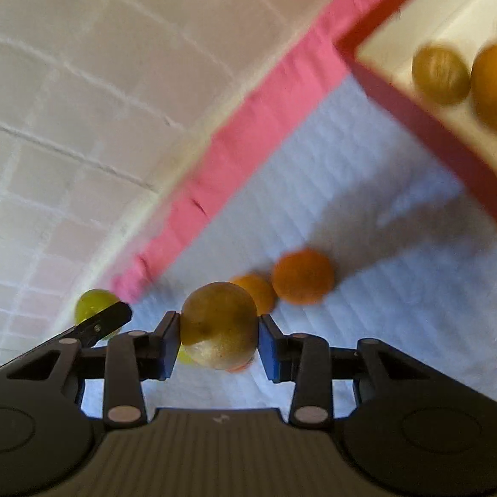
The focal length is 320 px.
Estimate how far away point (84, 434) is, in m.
0.048
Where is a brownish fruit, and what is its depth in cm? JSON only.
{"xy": [440, 75], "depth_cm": 14.4}
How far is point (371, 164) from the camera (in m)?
0.204
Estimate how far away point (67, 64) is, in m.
0.213
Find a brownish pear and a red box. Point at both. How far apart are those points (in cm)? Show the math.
Brownish pear: pixel (219, 331), depth: about 13.3 cm
Red box: pixel (427, 116), depth: about 12.9 cm
Offset in the image plane: about 14.6 cm
Depth offset = 13.3 - 12.9 = 0.4 cm
Distance = sqrt(offset in the image plane^2 + depth offset^2) = sqrt(14.6^2 + 0.4^2) = 14.6 cm
